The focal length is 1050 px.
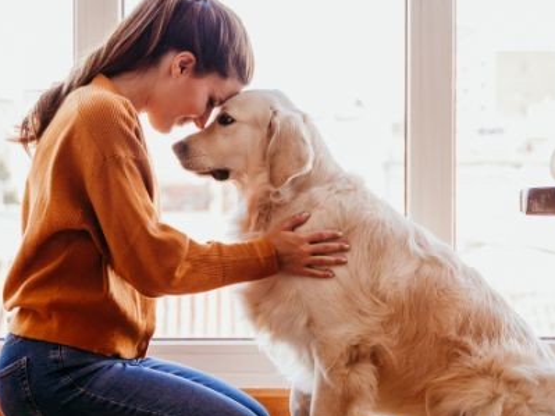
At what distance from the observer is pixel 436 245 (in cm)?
249

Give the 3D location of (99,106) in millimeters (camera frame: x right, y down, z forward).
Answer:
(-380, -217, 2226)

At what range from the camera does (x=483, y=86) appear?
117 inches

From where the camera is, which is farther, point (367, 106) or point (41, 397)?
point (367, 106)

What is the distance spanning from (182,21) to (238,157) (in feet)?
1.11

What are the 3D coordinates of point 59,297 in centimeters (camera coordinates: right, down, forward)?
(-47, 19, 227)

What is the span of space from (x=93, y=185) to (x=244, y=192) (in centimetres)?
41

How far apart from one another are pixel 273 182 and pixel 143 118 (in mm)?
712

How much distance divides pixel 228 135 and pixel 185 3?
1.05 feet

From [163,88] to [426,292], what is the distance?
2.49 feet

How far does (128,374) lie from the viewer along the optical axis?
2292mm

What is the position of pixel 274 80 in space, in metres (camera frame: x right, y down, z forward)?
(-0.01, -0.37, 3.00)

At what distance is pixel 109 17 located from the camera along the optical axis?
2886 millimetres

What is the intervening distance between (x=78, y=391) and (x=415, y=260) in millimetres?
804

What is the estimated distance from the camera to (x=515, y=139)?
299 centimetres

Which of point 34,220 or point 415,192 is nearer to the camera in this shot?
point 34,220

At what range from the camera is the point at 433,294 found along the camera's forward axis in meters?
2.40

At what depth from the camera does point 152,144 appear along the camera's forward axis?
2.98 metres

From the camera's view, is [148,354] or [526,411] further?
[148,354]

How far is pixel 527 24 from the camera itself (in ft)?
9.69

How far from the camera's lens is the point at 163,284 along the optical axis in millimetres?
2244
